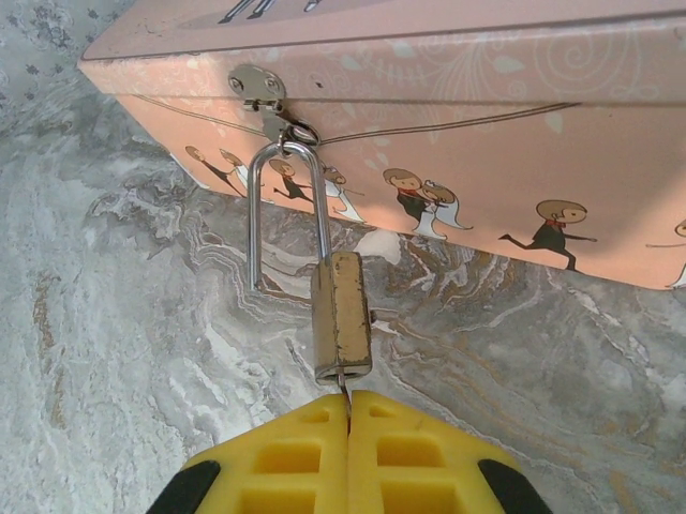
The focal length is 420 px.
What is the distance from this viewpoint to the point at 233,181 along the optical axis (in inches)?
8.22

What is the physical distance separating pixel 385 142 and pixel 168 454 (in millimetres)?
138

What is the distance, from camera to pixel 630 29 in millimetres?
67

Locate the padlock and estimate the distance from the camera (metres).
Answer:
[342, 315], 0.097 metres

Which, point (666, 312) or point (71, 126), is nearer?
point (666, 312)

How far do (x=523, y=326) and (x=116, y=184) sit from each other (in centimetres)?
28.0

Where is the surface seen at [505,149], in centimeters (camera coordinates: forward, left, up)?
(10.2, -3.9, 2.7)

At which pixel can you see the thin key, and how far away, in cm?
(343, 380), 9.5 cm

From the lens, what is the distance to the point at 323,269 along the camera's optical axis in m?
0.104

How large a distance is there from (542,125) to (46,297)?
278 mm

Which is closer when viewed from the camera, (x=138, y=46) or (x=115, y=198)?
(x=138, y=46)

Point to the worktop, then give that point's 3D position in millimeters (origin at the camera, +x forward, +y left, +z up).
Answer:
(129, 354), at (194, 101, -46)

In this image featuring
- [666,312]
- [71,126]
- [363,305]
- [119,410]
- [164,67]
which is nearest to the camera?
[363,305]

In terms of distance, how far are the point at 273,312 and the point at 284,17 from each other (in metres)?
0.108

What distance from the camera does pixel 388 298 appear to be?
15.7 cm

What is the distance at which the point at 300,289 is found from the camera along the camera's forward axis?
0.177 m

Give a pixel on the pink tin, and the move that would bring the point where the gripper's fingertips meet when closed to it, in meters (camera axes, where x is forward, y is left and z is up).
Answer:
(483, 161), offset (0.017, -0.036, 0.061)

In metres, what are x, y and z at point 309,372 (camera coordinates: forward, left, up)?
(0.153, 0.013, -0.042)

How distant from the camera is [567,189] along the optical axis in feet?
0.341

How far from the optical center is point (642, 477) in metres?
0.102

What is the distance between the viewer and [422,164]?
12.3cm

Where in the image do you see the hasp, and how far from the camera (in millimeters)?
(257, 86), 127 millimeters
